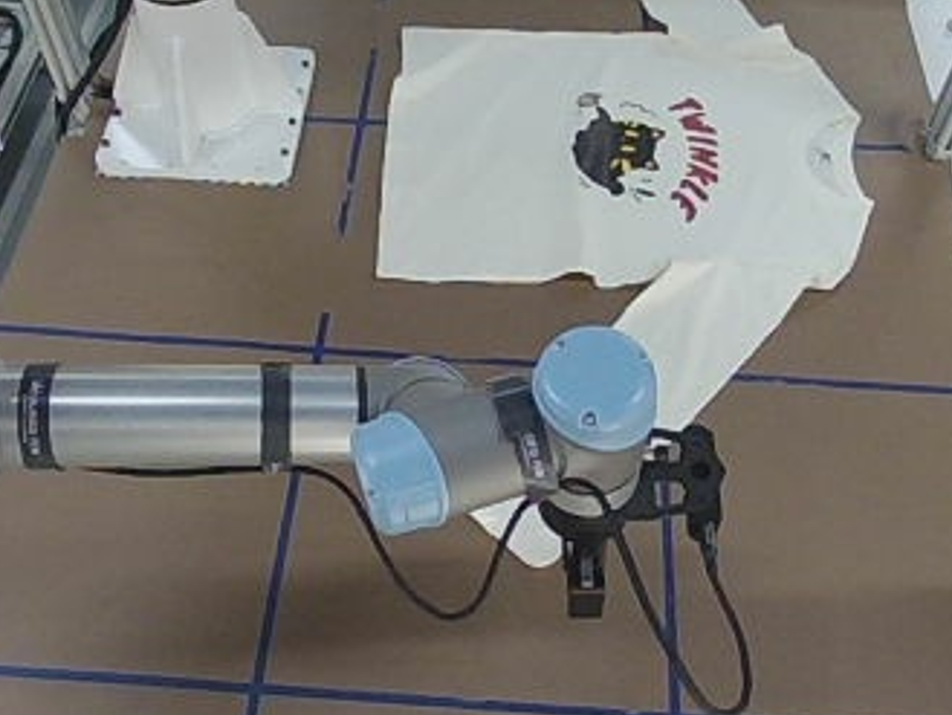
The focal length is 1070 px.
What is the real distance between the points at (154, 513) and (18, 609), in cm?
15.9
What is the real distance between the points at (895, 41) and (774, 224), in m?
0.454
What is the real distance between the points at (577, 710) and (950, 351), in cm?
63.0
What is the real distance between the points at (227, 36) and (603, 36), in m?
0.565
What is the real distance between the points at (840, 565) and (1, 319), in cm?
98.2
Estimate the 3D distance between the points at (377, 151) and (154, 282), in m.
0.352
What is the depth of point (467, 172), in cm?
141.2
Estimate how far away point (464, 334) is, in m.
1.263
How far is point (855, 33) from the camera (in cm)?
159.9
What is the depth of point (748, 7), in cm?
163.4
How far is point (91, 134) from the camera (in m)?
1.451
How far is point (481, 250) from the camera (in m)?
1.340
